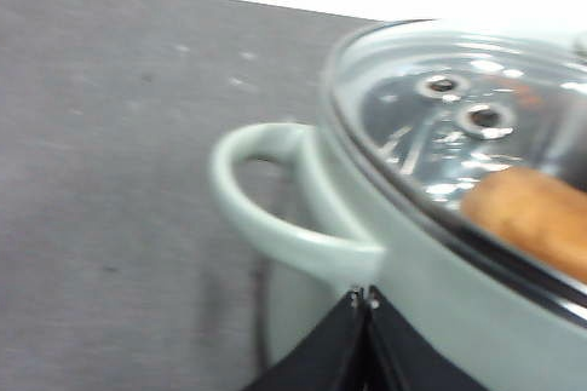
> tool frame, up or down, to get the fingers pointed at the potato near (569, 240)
Down.
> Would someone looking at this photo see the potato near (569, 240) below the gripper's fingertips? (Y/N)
N.
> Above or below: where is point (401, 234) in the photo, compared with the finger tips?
Above.
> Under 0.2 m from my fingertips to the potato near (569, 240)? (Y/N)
Y.
